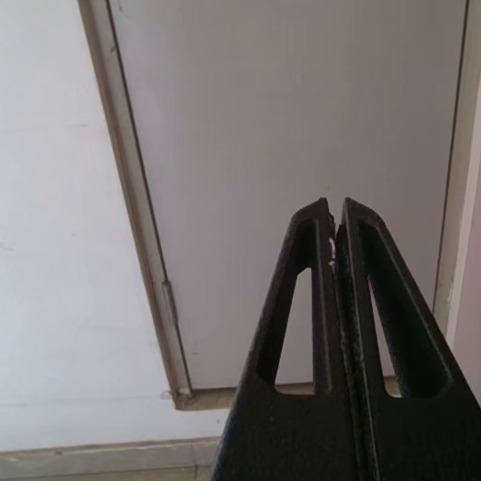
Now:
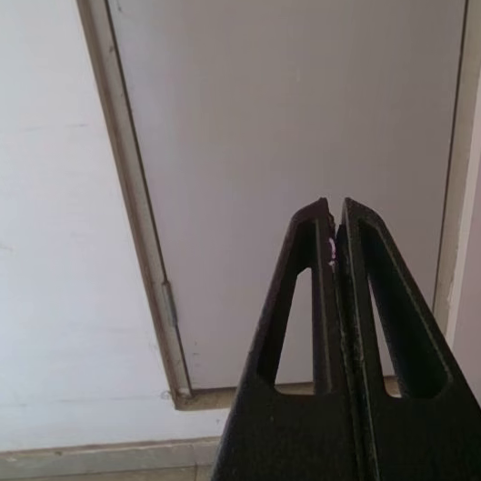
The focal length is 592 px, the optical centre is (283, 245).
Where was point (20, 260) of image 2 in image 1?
[21, 260]
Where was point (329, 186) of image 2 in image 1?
[329, 187]
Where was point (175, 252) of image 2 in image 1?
[175, 252]
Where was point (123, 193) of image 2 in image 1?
[123, 193]
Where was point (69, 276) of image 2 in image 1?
[70, 276]
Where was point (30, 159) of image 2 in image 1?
[31, 159]
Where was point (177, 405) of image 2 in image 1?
[178, 405]
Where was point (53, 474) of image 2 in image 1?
[53, 473]
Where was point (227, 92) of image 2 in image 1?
[228, 92]
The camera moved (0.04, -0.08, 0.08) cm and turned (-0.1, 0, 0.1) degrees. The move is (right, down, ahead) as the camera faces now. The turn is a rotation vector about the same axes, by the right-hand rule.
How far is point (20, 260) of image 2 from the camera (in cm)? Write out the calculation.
Same point in image 1: (21, 260)
Lens distortion: small
With the camera's turn undone = (21, 260) rotated by (0.1, 0, -0.1) degrees = (21, 259)
Disparity in x = 21 - 20 = 1 px, too small to triangulate
Estimated depth ≈ 103.9 cm
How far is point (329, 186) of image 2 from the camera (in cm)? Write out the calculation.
Same point in image 1: (329, 187)
Lens distortion: small
With the camera's turn undone = (329, 187) rotated by (0.1, 0, -0.1) degrees = (329, 186)
Disparity in x = 329 - 329 = 0 px, too small to triangulate
Estimated depth ≈ 98.5 cm
